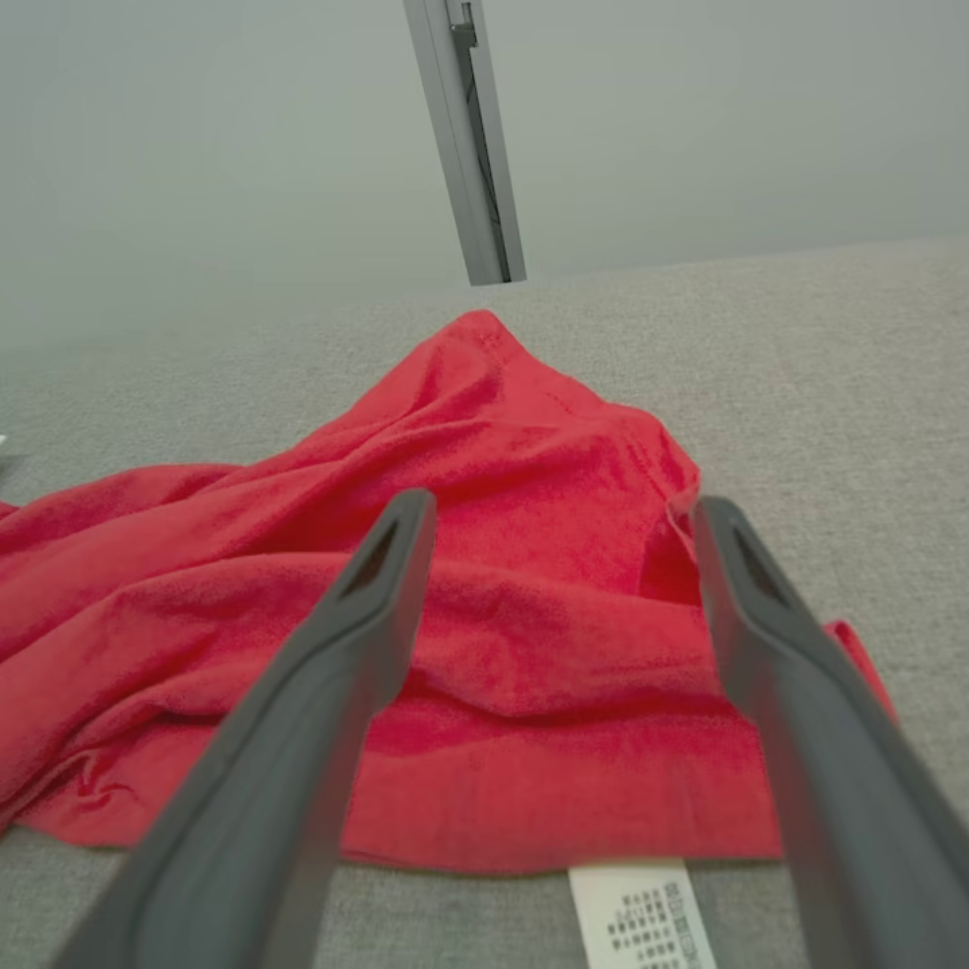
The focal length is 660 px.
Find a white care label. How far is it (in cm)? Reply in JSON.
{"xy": [643, 930], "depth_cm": 13.3}
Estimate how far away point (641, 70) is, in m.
0.580
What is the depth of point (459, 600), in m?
0.162
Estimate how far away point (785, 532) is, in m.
0.209
